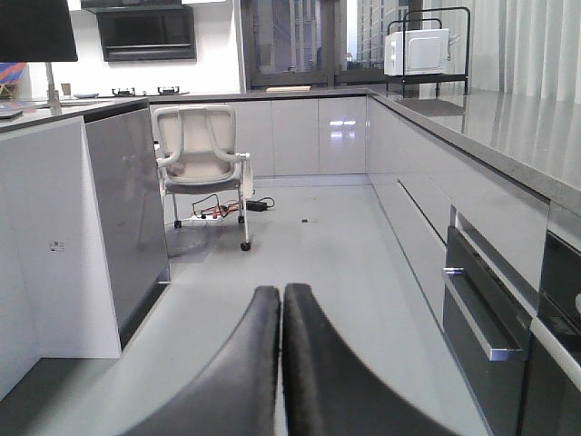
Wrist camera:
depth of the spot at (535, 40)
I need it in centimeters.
210 cm
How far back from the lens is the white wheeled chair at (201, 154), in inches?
98 in
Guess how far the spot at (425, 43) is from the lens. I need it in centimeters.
251 cm
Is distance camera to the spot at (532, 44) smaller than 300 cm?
yes
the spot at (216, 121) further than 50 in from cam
yes
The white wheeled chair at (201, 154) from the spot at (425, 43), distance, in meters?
1.39 m
